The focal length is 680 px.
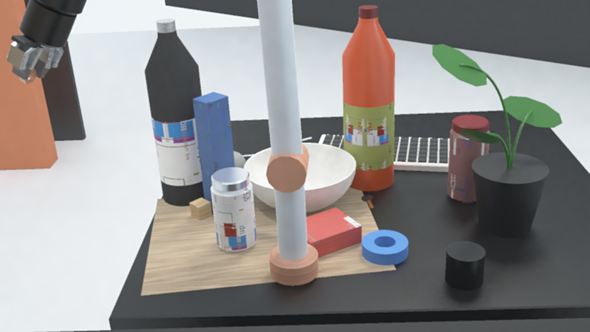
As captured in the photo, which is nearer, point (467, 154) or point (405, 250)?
point (405, 250)

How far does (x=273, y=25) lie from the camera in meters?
0.794

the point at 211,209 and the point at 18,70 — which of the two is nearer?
the point at 18,70

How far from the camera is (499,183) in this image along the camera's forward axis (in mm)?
974

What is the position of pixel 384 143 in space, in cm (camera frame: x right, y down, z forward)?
(15.2, -3.9, 115.1)

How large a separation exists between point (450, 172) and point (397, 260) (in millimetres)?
226

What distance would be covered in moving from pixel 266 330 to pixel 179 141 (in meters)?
0.625

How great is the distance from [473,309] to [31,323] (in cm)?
160.3

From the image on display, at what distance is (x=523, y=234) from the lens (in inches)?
40.27

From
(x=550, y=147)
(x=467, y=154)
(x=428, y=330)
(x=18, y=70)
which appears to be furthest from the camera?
(x=550, y=147)

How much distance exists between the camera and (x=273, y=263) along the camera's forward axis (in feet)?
3.061

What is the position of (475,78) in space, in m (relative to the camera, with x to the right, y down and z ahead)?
(0.253, -0.123, 0.952)

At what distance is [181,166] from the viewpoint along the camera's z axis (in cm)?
113.4

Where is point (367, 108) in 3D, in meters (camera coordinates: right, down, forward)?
(0.119, -0.095, 1.119)

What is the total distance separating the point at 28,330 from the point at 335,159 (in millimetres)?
1311

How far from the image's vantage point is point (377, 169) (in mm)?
1167

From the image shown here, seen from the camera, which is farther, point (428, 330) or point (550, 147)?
point (550, 147)

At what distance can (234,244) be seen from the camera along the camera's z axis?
1009 millimetres

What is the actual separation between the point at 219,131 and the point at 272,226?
0.174 metres

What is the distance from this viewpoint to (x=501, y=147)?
1326 mm

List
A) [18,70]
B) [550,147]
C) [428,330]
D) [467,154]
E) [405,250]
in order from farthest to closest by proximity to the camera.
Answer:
[550,147] → [467,154] → [405,250] → [18,70] → [428,330]

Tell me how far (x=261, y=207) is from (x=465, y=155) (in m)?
0.347

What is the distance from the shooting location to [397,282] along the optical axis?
933 millimetres
